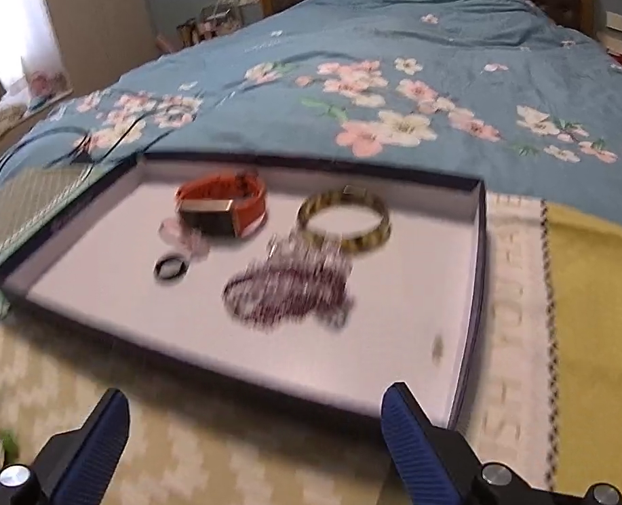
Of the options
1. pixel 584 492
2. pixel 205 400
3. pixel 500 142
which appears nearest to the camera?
pixel 584 492

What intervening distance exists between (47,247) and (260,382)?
0.224 m

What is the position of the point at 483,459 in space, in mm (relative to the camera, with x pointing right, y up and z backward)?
(77, -85, -151)

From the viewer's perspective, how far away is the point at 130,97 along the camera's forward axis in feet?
3.295

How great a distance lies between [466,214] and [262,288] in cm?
14.9

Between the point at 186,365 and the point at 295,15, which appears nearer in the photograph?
the point at 186,365

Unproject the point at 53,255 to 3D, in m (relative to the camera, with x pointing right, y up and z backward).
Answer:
(-0.200, 0.001, -0.281)

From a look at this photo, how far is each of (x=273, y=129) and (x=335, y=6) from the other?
1.458 metres

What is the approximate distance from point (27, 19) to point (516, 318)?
111.39 inches

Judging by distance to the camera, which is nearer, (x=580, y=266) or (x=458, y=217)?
(x=580, y=266)

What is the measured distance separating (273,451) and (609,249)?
0.827ft

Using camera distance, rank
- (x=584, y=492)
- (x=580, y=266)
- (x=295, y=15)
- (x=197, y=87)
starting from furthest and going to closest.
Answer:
(x=295, y=15), (x=197, y=87), (x=580, y=266), (x=584, y=492)

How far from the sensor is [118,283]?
25.7 cm

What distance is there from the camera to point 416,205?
0.287m

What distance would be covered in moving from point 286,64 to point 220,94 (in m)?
0.175

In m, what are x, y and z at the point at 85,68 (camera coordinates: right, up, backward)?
(-1.344, 1.184, -2.136)

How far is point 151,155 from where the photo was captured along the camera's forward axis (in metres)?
0.359

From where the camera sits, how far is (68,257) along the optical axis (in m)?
0.288

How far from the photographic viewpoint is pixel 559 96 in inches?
30.83

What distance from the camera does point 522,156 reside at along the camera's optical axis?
0.514 meters

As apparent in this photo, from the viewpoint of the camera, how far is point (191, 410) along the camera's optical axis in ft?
0.595

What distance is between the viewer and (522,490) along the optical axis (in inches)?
2.57

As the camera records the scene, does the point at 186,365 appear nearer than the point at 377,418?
No
